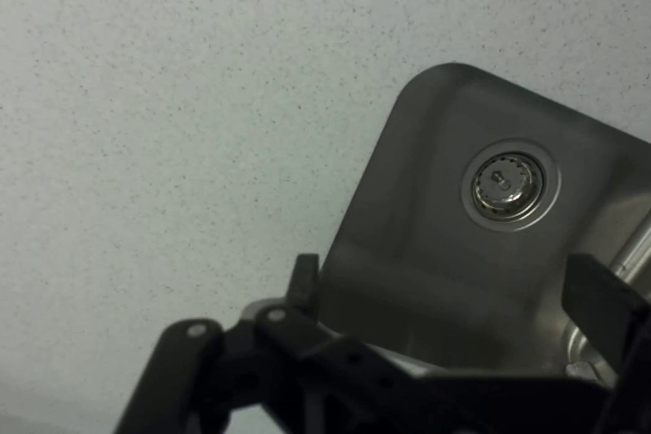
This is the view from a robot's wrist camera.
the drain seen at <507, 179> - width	0.085 metres
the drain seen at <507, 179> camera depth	0.542 metres
